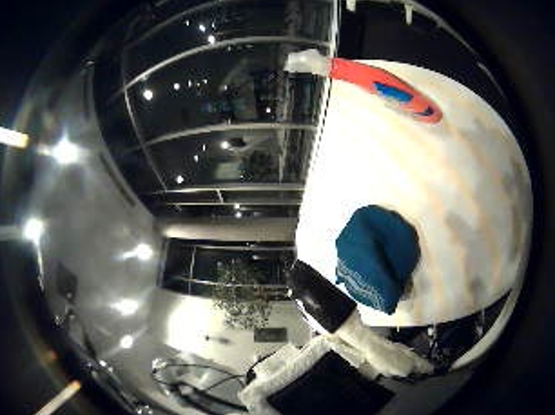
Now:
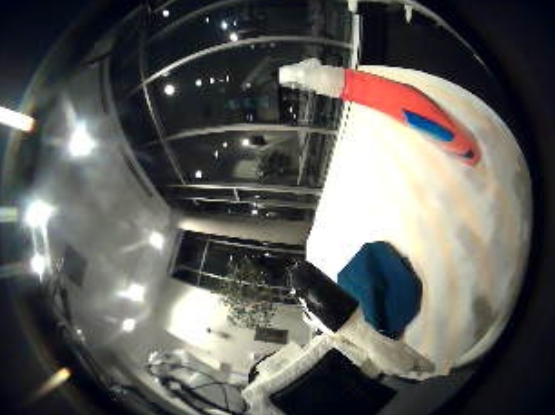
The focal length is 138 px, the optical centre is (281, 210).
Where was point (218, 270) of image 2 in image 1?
[208, 276]
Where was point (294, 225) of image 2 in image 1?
[280, 222]
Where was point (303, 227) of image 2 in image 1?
[289, 223]
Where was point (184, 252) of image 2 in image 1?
[171, 261]
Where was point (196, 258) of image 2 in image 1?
[185, 265]
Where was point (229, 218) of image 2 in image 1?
[214, 222]
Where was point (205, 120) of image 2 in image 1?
[185, 122]
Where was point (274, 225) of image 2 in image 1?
[260, 224]
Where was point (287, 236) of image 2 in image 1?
[274, 234]
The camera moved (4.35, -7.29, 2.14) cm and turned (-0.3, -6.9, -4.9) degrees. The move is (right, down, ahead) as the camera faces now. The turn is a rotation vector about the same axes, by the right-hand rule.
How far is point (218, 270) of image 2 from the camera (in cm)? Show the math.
In image 1: (208, 276)
Lens distortion: too large to triangulate
Estimated depth ≈ 370.7 cm
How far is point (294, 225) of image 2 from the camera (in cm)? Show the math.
In image 1: (280, 222)
Lens distortion: small
Corrected for the turn = (280, 222) rotated by (0.3, 6.9, 4.9) degrees = (296, 222)
Shift in y = 222 - 225 = -3 px, too small to triangulate
Estimated depth ≈ 318.5 cm
